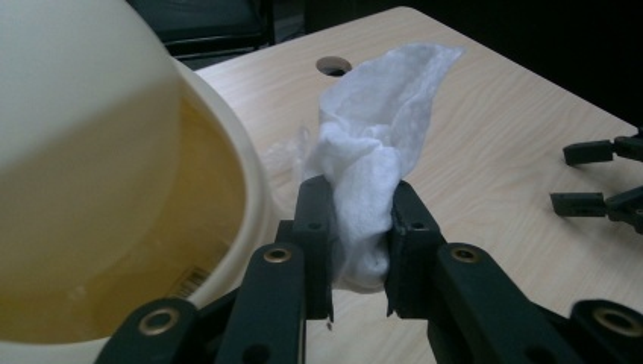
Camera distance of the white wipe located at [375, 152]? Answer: 3.7 in
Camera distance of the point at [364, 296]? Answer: 10.0 in
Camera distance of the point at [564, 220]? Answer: 12.4 in
